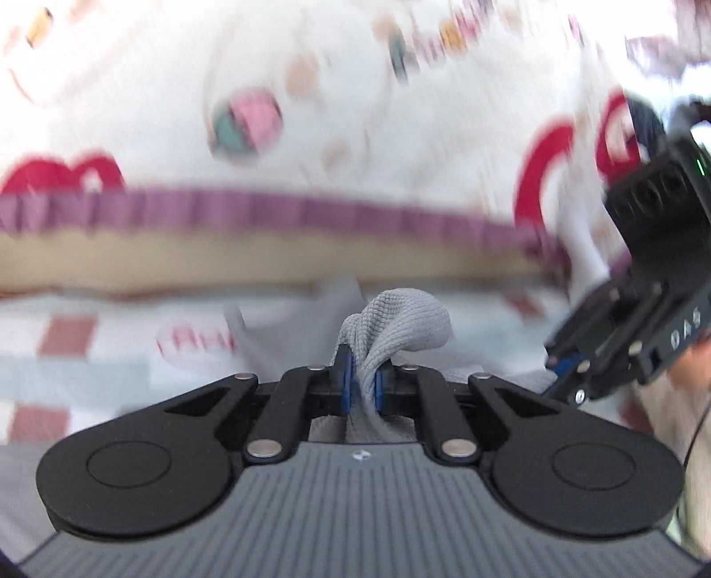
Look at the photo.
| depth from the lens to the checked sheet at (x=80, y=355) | 22.2 centimeters |
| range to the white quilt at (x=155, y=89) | 23.8 centimeters |
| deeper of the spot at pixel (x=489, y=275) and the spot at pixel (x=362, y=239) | the spot at pixel (x=489, y=275) |
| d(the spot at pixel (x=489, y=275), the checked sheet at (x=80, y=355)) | 56.3 centimeters |
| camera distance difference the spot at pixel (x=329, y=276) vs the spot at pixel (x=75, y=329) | 16.4 centimeters |
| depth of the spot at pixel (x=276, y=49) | 26.3 centimeters |
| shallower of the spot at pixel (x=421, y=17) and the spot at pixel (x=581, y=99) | the spot at pixel (x=421, y=17) |
